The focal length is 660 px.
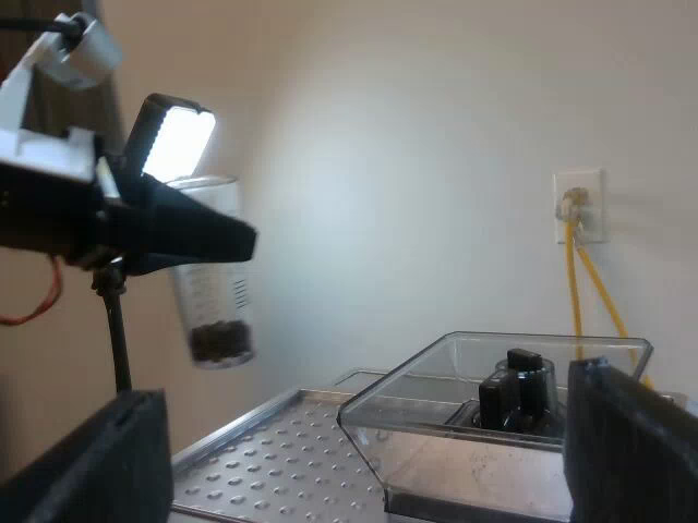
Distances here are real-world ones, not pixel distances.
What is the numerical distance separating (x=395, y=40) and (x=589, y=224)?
48.8 cm

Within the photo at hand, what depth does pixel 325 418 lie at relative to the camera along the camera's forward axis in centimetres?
49.0

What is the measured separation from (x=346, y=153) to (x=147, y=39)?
58.2 cm

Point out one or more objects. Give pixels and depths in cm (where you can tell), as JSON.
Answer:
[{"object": "clear bean hopper", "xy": [514, 392]}, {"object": "outlet", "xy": [575, 205], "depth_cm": 110.9}, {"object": "clear measuring glass", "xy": [215, 286]}, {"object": "lit lamp", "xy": [176, 140]}]

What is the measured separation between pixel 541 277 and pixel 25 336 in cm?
149.2

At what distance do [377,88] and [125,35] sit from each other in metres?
0.664

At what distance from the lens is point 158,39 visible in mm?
1508

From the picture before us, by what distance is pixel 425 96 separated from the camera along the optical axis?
122.2 centimetres

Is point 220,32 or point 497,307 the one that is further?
point 220,32

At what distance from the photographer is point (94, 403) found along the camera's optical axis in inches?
71.57

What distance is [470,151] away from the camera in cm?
119.1

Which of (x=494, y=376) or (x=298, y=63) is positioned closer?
(x=494, y=376)

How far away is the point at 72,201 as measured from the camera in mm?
340

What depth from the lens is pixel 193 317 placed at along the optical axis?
1.327 feet

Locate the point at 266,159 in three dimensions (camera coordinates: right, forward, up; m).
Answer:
(-0.194, 1.401, 0.240)

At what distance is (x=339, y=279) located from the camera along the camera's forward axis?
4.402 feet

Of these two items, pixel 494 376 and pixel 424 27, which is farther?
pixel 424 27

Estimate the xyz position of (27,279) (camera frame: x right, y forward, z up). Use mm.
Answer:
(-941, 1912, -17)
